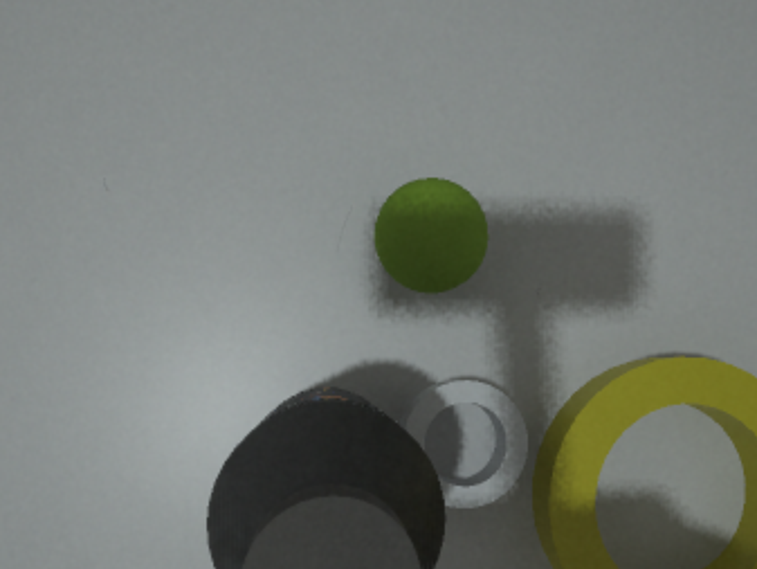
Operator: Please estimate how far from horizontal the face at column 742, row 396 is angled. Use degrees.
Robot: 0
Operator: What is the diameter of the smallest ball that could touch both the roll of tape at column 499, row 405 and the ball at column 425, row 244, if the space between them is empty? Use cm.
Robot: 3.4
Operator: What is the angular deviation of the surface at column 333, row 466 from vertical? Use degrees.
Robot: 23
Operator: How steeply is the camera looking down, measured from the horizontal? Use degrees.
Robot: 83
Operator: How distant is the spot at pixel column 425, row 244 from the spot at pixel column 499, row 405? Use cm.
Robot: 7.0
